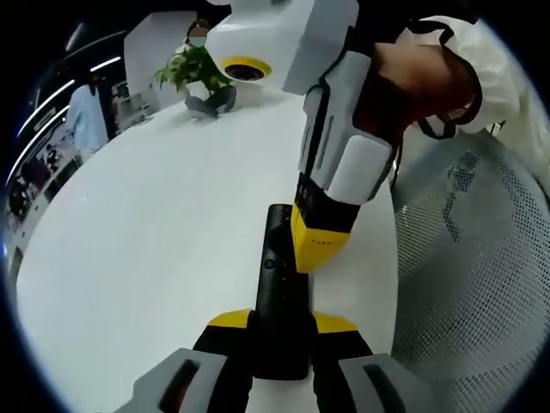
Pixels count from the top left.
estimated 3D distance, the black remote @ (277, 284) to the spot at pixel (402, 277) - 0.12 meters
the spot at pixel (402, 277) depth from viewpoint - 0.14 meters
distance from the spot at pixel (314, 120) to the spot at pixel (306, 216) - 0.06 meters
